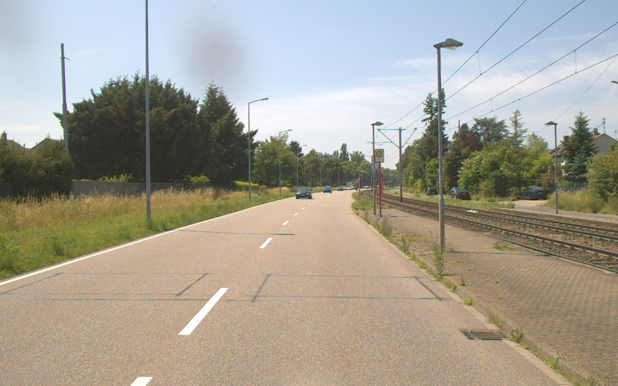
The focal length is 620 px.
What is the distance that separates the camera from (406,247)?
1485cm

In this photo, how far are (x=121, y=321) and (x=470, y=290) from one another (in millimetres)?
4830

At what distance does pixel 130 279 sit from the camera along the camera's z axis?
10405 millimetres

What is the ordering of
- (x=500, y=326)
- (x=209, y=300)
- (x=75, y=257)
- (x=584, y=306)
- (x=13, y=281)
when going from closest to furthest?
(x=500, y=326), (x=584, y=306), (x=209, y=300), (x=13, y=281), (x=75, y=257)

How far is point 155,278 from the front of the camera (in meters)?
10.3

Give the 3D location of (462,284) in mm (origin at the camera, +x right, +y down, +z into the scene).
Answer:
(2358, 1355, 9484)

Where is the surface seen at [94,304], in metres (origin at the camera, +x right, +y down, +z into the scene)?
(-2.81, 1.39, 8.22)

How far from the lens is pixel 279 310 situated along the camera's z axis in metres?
7.90

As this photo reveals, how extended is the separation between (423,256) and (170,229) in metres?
11.1

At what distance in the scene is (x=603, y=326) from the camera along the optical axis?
21.3 feet

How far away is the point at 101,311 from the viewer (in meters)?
7.72

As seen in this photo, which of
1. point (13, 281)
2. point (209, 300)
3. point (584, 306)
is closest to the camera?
point (584, 306)

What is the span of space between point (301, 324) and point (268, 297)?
177cm

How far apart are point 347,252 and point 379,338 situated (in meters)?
8.37

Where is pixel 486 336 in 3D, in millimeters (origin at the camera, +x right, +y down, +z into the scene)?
(1946, 1503, 6728)

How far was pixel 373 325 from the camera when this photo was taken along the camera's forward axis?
718 cm

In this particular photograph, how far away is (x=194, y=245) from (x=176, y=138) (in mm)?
41847

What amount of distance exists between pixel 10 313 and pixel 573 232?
1870cm

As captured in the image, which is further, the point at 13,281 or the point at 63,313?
the point at 13,281

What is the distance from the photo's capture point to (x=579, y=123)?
2734 inches

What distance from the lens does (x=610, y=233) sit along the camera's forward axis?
69.9 ft

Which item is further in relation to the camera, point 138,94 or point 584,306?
point 138,94

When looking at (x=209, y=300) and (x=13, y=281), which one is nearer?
(x=209, y=300)
